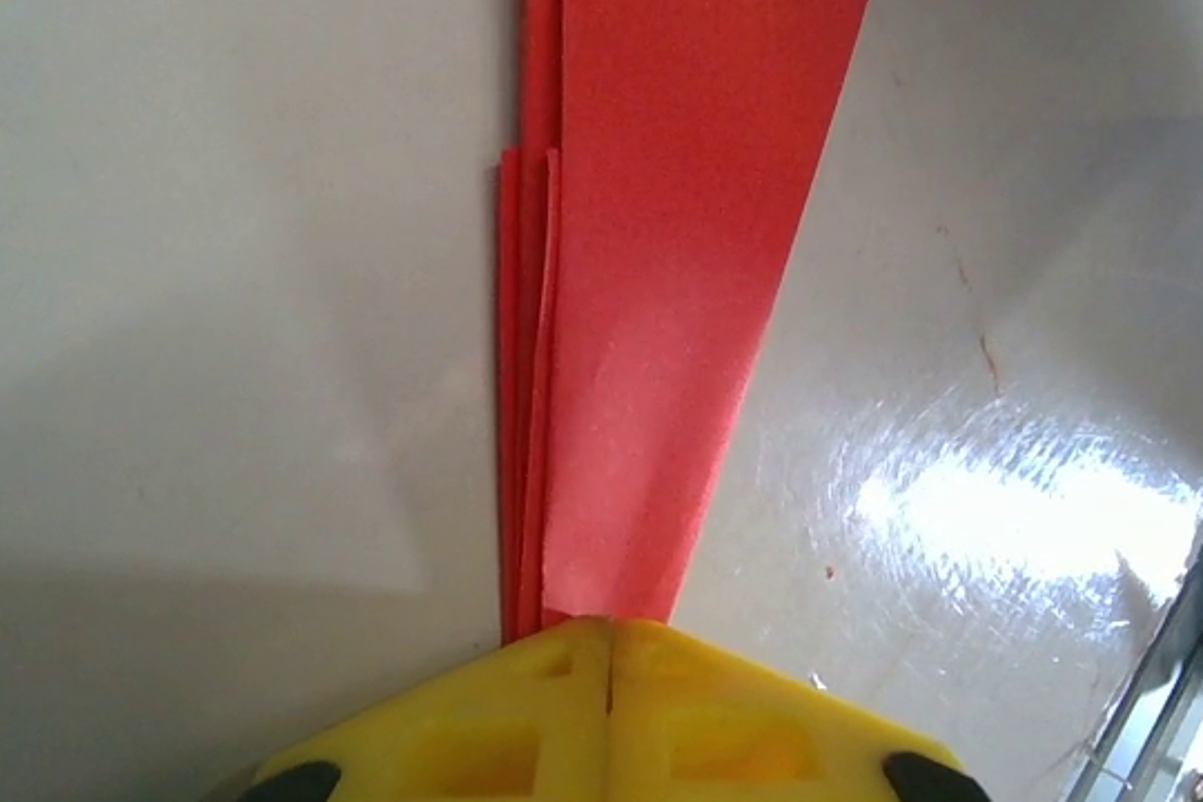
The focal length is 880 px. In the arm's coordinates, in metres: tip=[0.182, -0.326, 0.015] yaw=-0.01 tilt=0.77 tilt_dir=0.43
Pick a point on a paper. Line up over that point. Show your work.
Paper: pixel (629, 497)
Going straight down, the gripper lands at: (595, 657)
Error right in the picture ≈ 0.003 m
Error up in the picture ≈ 0.018 m
Picture right, in the arm's axes = (cos(yaw), sin(yaw)) = (cos(-0.01), sin(-0.01)) = (1.000, -0.010)
Picture up, in the arm's axes = (-sin(yaw), cos(yaw)) = (0.010, 1.000)
Move = error right × picture right + error up × picture up = 0.003 × (1.000, -0.010) + 0.018 × (0.010, 1.000) = (0.003, 0.018) m
Target = tip + move = (0.182, -0.326) + (0.003, 0.018) = (0.185, -0.308) m
Distance to move = √(0.003² + 0.018²) = 0.018 m
Already lined up (within 0.02 m)? 0.018 < 0.02, so yes
